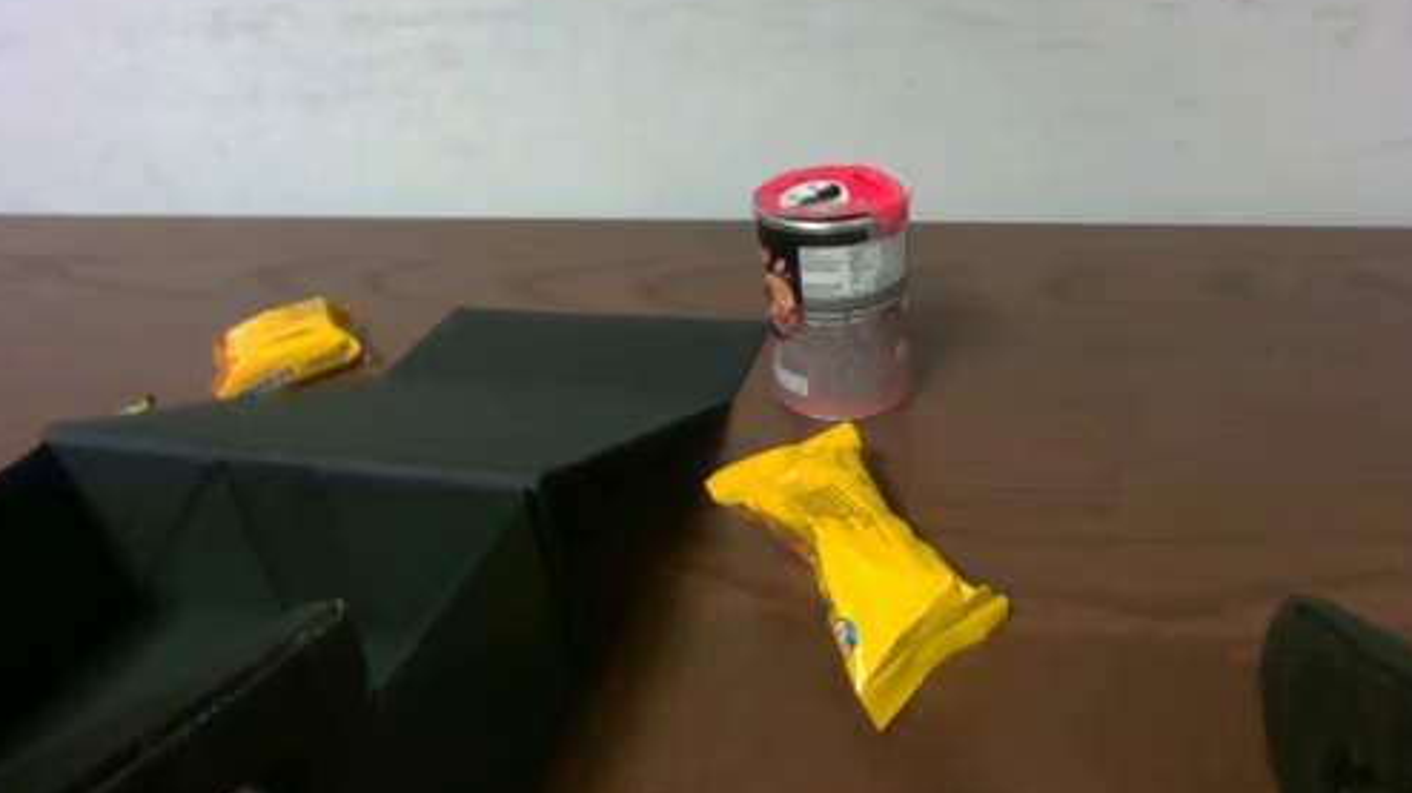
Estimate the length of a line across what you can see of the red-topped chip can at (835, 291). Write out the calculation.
True size ≈ 6.1 cm
Endpoints: (764, 293), (902, 290)
Apparent size = √((902 - 764)² + (293 - 290)²) = 138 px
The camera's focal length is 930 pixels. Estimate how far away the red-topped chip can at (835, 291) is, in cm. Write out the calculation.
Depth = focal length · true size / apparent size = 930 · 6.1 / 138 = 41.1 cm
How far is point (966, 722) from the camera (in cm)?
28.5
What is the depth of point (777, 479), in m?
0.349
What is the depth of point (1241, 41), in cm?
54.1
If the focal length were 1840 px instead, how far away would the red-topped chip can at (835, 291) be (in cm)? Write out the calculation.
Depth = focal length · true size / apparent size = 1840 · 6.1 / 138 = 81.3 cm
